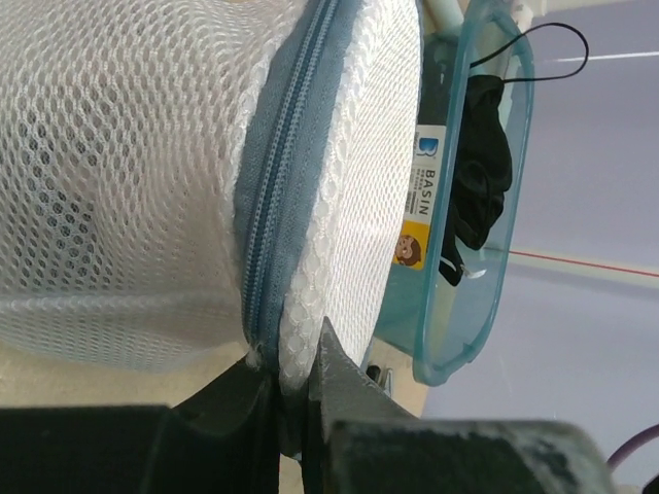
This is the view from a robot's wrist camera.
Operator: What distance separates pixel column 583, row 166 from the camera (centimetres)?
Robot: Estimated at 69.0 cm.
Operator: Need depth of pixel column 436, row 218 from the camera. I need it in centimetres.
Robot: That's 36.6 cm.
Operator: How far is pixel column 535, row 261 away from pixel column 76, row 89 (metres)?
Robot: Around 0.572 m.
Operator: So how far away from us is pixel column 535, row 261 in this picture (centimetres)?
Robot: Approximately 57.1 cm.
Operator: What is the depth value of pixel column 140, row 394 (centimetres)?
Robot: Depth: 25.8 cm.
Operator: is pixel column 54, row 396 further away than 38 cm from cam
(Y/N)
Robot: N
